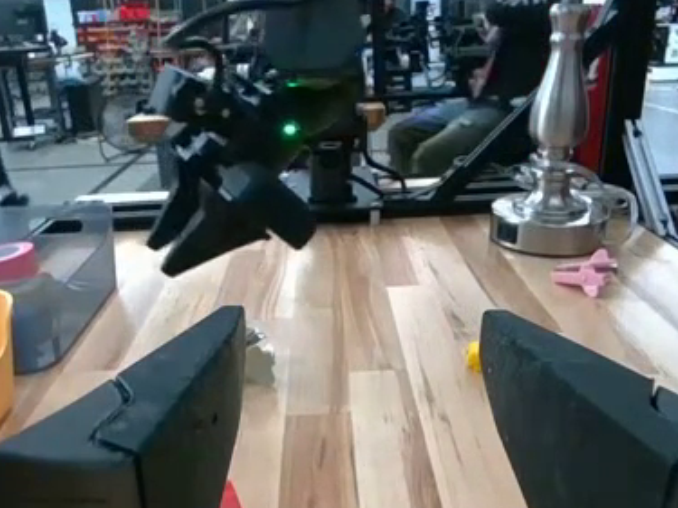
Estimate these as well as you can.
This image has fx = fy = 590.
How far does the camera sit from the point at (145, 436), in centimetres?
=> 6.1 cm
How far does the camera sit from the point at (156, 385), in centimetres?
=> 7.3 cm
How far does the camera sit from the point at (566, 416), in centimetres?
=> 7.9 cm
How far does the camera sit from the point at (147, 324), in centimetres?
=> 54.7 cm
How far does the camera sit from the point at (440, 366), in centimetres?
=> 47.4 cm
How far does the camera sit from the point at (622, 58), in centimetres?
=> 74.4 cm
